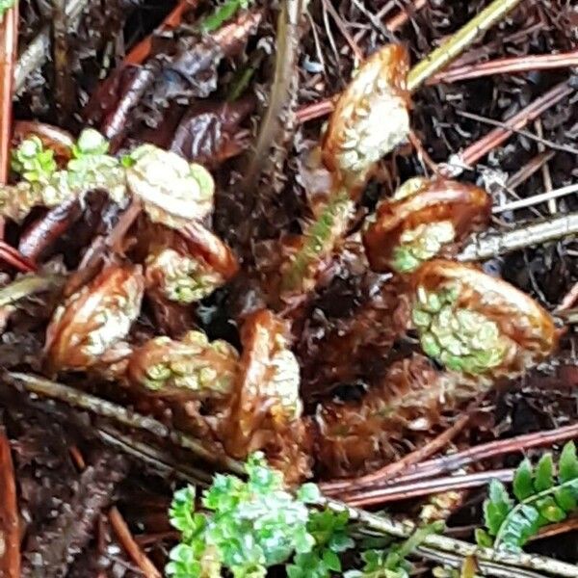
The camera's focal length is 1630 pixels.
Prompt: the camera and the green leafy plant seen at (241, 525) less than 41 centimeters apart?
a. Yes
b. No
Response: a. Yes

